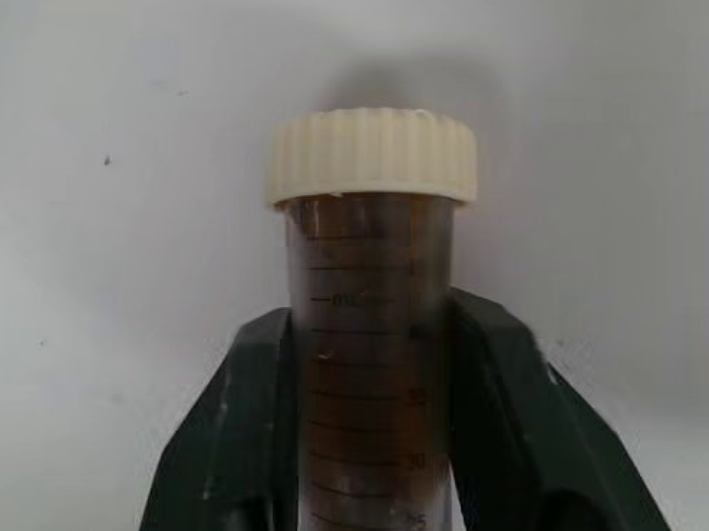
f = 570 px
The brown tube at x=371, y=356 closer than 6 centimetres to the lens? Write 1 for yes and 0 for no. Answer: 0
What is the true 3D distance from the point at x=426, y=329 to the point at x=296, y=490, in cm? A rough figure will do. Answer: 3
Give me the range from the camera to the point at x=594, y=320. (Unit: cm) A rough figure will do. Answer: 10
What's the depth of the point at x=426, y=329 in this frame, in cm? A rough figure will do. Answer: 8
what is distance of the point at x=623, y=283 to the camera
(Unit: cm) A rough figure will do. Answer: 10
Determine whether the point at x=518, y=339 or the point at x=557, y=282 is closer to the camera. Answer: point at x=518, y=339
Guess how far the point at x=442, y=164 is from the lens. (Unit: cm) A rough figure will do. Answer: 8
